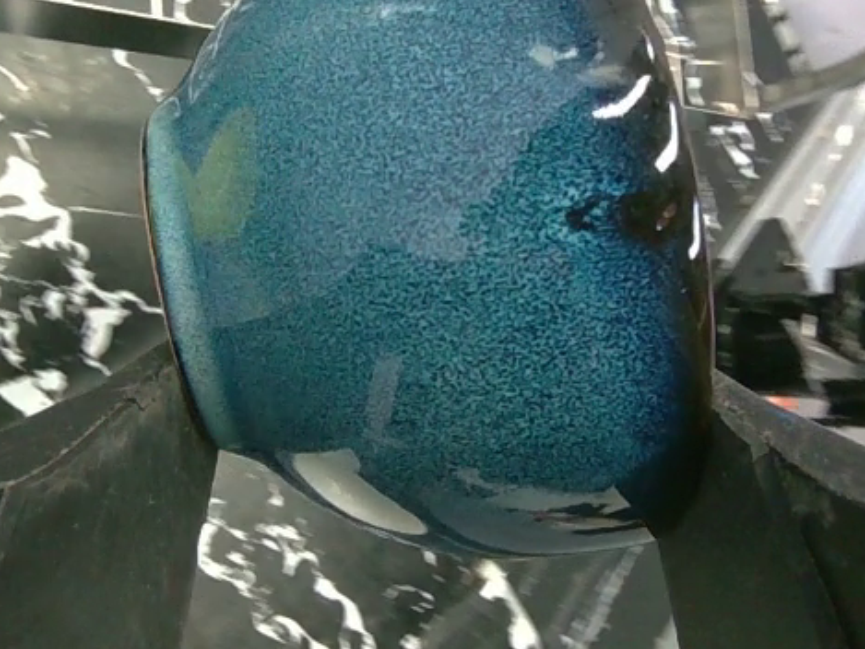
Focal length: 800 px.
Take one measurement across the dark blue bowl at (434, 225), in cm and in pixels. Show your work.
True size ≈ 7.1 cm
Edge pixels: (155, 264), (694, 185)
Apparent size = sqrt((694 - 155)^2 + (264 - 185)^2) = 545 px
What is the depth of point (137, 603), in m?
0.10
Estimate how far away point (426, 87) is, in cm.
9.5
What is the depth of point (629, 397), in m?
0.10
